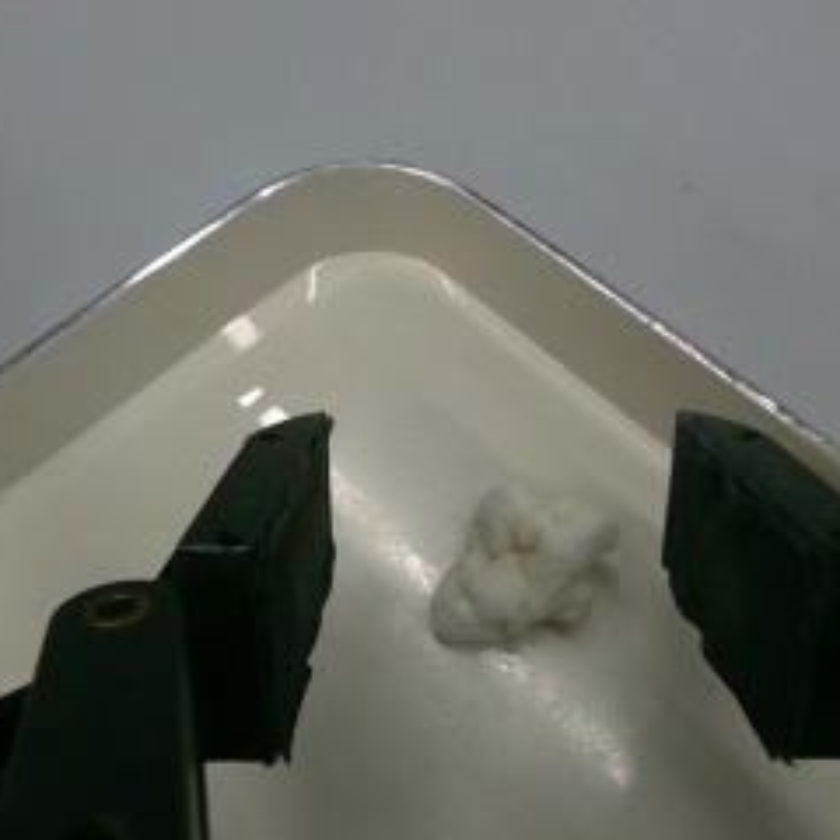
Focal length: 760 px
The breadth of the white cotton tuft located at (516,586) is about 2 cm.
